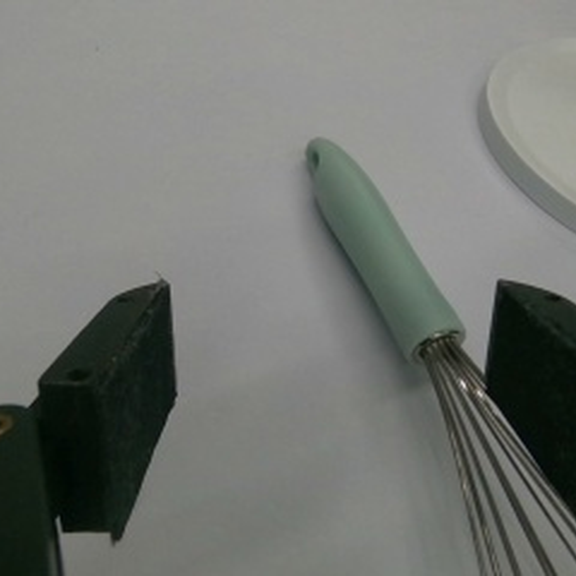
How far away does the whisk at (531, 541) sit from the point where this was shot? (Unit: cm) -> 15.3 cm
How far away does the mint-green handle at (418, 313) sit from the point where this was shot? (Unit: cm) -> 17.4 cm
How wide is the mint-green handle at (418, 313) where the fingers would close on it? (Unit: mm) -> 21 mm
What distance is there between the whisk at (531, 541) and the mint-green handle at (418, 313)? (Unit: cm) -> 7.5 cm
